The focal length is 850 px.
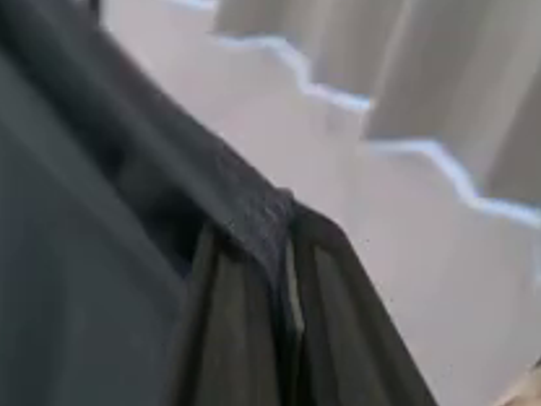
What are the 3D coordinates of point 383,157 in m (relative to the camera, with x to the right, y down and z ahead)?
(0.214, -0.086, 1.665)

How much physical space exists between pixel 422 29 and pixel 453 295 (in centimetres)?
47.4

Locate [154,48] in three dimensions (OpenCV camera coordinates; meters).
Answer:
(-0.247, -0.324, 1.769)

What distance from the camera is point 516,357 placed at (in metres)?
1.386

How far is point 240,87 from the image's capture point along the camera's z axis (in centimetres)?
173.5

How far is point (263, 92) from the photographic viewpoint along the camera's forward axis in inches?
68.54

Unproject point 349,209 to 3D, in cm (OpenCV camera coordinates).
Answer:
(13.9, 1.3, 154.5)

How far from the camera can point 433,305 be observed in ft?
4.689

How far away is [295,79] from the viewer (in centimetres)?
178.3

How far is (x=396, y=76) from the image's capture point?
1.608 m

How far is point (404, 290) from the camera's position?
4.711 ft

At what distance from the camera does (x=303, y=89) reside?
1.767 meters

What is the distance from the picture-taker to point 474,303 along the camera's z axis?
1452mm

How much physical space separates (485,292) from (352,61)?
1.763 feet
